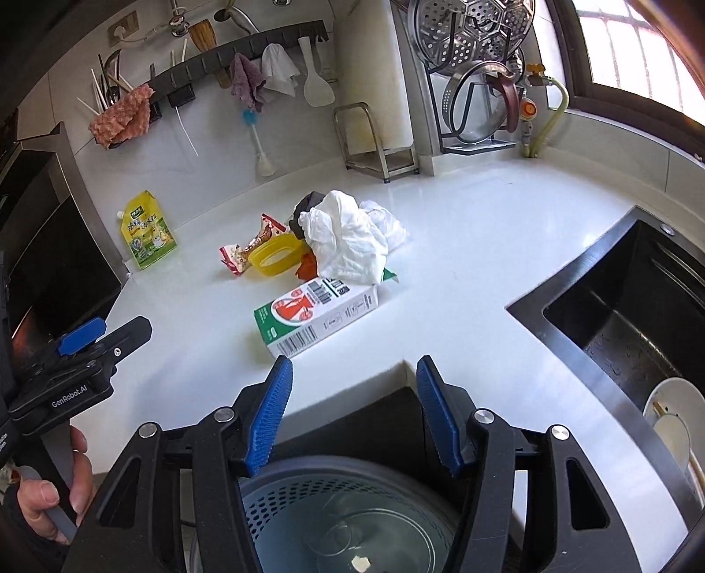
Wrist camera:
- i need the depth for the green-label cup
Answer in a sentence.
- I don't see any green-label cup in this image.
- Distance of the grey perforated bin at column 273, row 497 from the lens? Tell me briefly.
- About 227 millimeters.
